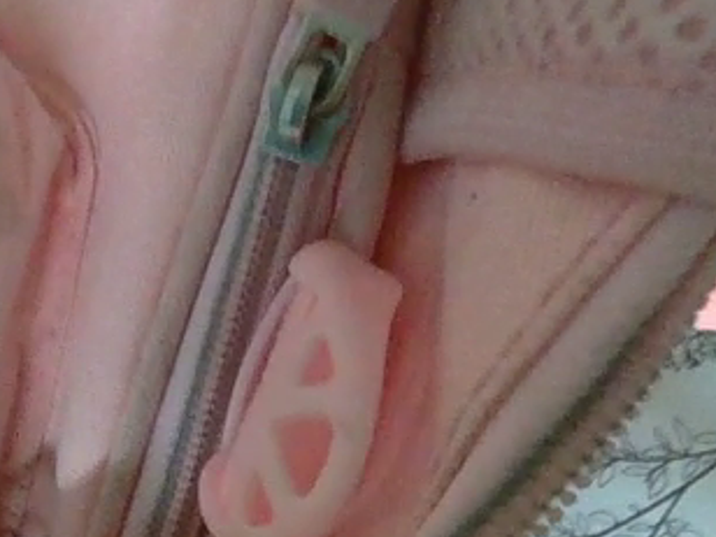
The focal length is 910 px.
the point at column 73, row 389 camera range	11.8 cm.
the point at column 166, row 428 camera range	10.4 cm.
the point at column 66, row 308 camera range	12.1 cm.
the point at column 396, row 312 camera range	8.6 cm.
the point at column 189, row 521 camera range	10.0 cm.
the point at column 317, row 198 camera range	9.5 cm.
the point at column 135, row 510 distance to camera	10.5 cm.
